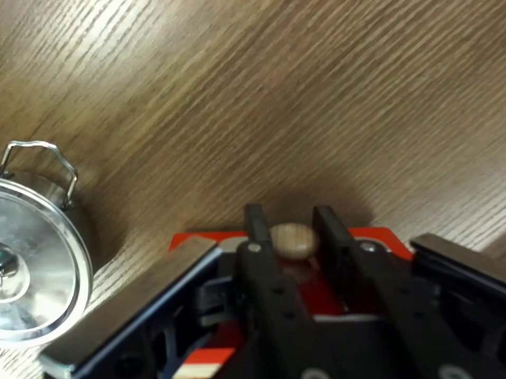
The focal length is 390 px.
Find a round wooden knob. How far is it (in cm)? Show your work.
Location: (294, 237)
Opposite edges: (272, 241), (319, 241)
Span in the image = 319 − 272 = 47 px
Physical span ≈ 1.7 cm
Distance = focal length × physical span / span in the image = 390 × 1.7 / 47 = 14.1 cm
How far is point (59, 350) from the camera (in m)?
0.083
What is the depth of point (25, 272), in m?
0.202
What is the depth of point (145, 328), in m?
0.092
